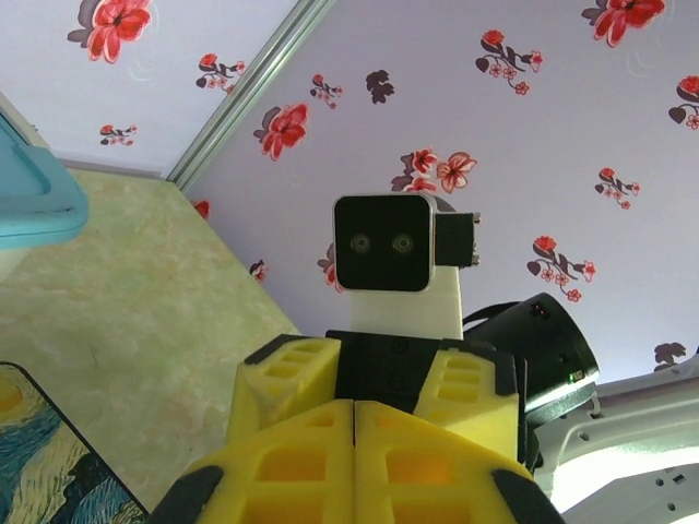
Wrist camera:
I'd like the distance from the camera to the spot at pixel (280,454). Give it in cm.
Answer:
7.0 cm
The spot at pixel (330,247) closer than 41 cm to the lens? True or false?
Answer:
false
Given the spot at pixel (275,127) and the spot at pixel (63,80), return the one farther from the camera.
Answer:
the spot at pixel (275,127)
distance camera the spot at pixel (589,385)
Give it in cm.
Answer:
24.4 cm
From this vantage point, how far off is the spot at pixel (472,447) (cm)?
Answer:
6.9 cm
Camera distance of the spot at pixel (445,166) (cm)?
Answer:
72.4 cm
